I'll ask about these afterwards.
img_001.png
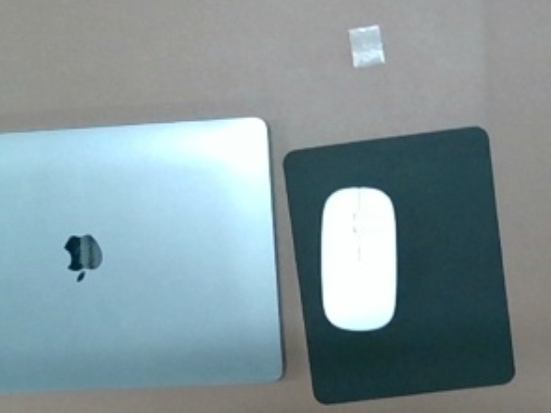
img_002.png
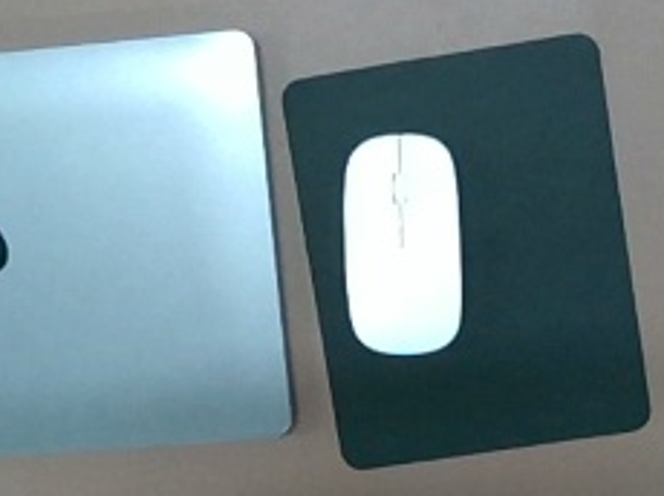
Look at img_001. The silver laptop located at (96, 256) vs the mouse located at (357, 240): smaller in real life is the mouse.
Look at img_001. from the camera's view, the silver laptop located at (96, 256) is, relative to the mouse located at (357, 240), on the left.
